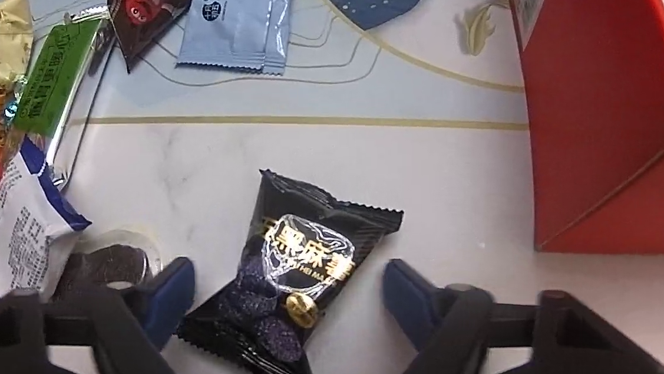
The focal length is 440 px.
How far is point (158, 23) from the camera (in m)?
0.232
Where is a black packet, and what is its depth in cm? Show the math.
Position in the image: (307, 240)
Opposite edges: (242, 366), (331, 196)
Apparent size = sqrt((331 - 242)^2 + (366 - 196)^2) = 192 px
Physical size: about 7.2 cm
Depth = focal length * physical size / apparent size = 440 * 7.2 / 192 = 16.5 cm
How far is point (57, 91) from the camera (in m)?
0.214
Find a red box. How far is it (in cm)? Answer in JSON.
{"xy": [644, 154], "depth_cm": 8.1}
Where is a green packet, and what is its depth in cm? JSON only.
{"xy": [65, 77], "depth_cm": 21.7}
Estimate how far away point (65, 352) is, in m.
0.065
